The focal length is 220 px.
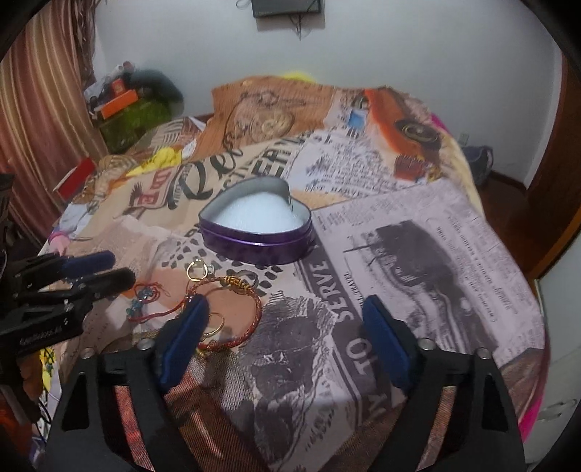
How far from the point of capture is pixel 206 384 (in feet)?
0.351

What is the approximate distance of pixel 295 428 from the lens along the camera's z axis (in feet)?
0.262

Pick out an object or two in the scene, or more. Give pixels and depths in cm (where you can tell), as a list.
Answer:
- red cord charm (145, 301)
- open purple heart-shaped tin (258, 225): 20.4 cm
- gold ring (197, 271)
- cluttered side table (124, 109): 103.5 cm

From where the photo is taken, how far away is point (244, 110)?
1.865 feet

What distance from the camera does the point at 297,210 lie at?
0.209m

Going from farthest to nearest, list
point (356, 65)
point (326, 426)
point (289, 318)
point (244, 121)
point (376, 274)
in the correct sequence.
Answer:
1. point (356, 65)
2. point (244, 121)
3. point (376, 274)
4. point (289, 318)
5. point (326, 426)

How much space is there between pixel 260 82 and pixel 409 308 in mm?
750

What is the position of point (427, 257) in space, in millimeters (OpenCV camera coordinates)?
(136, 16, 179)

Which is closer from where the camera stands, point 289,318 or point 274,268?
point 289,318

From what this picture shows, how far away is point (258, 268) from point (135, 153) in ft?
3.702

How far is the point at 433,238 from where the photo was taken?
195mm

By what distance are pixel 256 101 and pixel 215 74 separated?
1068mm

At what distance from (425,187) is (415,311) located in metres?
0.213

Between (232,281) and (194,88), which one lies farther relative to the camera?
(194,88)

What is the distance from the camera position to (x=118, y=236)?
239 millimetres

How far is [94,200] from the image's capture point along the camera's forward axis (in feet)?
2.050

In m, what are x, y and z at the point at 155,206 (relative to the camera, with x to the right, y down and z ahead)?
(-0.197, -0.053, 0.305)

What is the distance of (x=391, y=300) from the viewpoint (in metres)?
0.149
